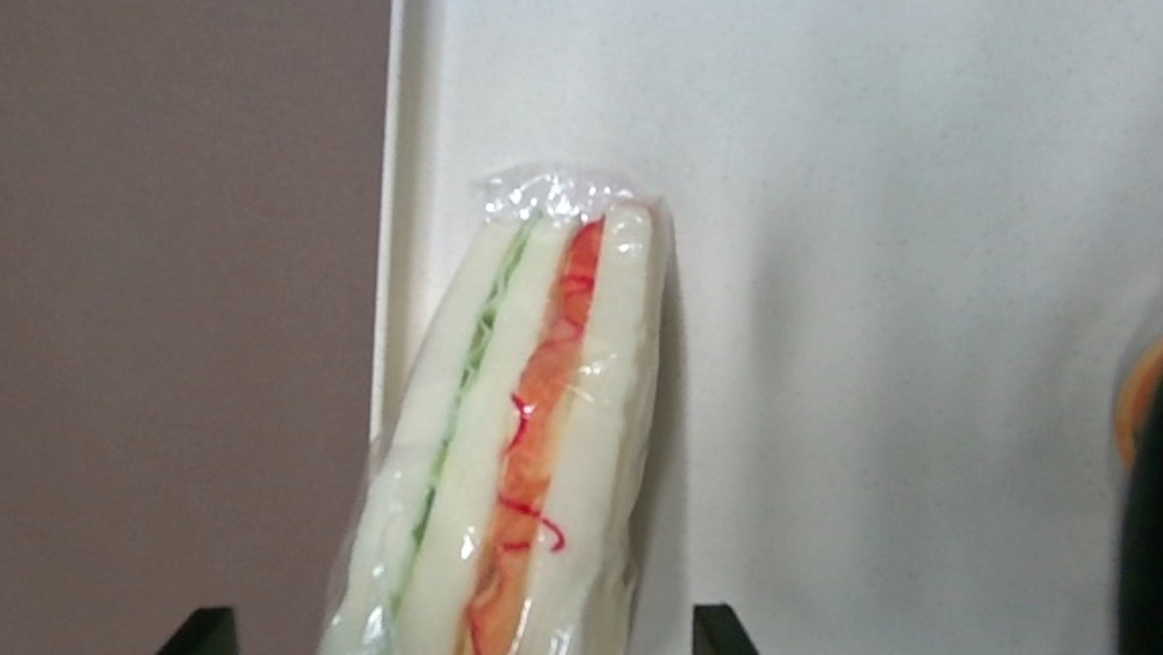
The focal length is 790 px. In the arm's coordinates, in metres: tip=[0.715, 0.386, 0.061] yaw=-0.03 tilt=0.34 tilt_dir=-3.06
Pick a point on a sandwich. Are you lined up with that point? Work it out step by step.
Sandwich: at (513, 529)
Spot straight below the gripper: (472, 614)
Gap right in the image ≈ 0.009 m
Gap up in the image ≈ 0.018 m
Image right, in the arm's axes = (cos(yaw), sin(yaw)) = (cos(-0.03), sin(-0.03)) = (1.000, -0.030)
Image up, in the arm's axes = (-sin(yaw), cos(yaw)) = (0.030, 1.000)
Move = gap right × image right + gap up × image up = 0.009 × (1.000, -0.030) + 0.018 × (0.030, 1.000) = (0.010, 0.018) m
Goal = tip + move = (0.715, 0.386) + (0.010, 0.018) = (0.725, 0.404) m
Length of the move = √(0.010² + 0.018²) = 0.021 m
Lined up (within 0.02 m)? 0.021 ≥ 0.02, so no
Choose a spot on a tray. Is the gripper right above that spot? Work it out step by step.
Tray: at (879, 161)
Spot straight below the gripper: (472, 614)
Gap right in the image ≈ 0.075 m
Gap up in the image ≈ 0.088 m
Image right, in the arm's axes = (cos(yaw), sin(yaw)) = (cos(-0.03), sin(-0.03)) = (1.000, -0.030)
Image up, in the arm's axes = (-sin(yaw), cos(yaw)) = (0.030, 1.000)
Move = gap right × image right + gap up × image up = 0.075 × (1.000, -0.030) + 0.088 × (0.030, 1.000) = (0.078, 0.086) m
Goal = tip + move = (0.715, 0.386) + (0.078, 0.086) = (0.793, 0.472) m
Length of the move = √(0.078² + 0.086²) = 0.116 m
Lined up (within 0.02 m)? 0.116 ≥ 0.02, so no
